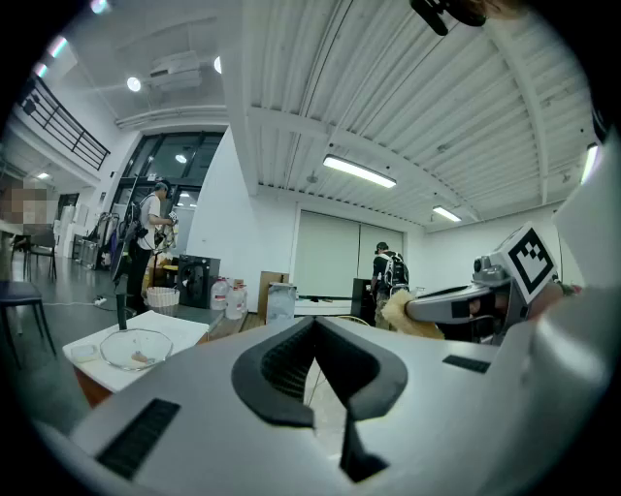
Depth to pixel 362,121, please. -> 1.39 metres
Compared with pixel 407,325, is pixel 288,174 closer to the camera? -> no
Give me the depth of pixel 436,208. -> 2.44 metres
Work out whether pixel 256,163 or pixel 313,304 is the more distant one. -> pixel 313,304
